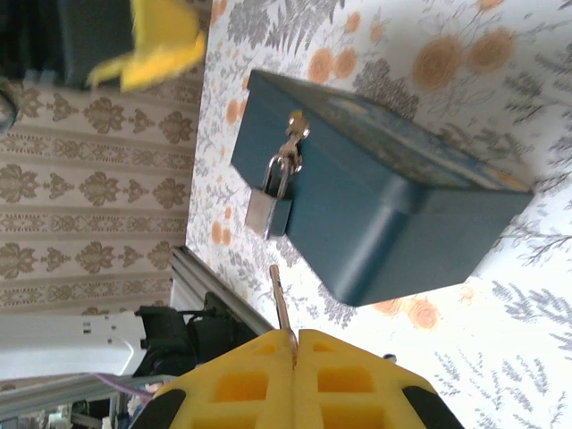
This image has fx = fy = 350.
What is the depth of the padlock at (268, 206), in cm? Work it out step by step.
Actual span ≈ 5.0 cm
Endpoints: (261, 237), (282, 156)
Apparent span = √((282 - 261)² + (237 - 156)²) = 84 px
Depth = focal length · actual span / apparent span = 350 · 5.0 / 84 = 20.8 cm
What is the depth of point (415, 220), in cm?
15.8
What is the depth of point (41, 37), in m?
0.168
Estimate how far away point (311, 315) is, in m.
0.391
